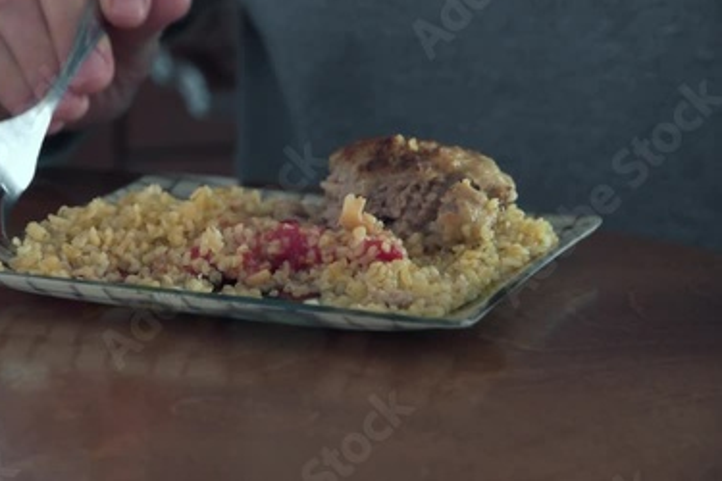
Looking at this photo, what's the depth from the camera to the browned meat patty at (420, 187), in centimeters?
96.2 cm
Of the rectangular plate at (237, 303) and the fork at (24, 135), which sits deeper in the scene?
the fork
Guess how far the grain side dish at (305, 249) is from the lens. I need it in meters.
0.899 m
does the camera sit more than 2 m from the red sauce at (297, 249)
no
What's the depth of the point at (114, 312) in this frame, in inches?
35.0 in
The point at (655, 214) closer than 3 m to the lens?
yes
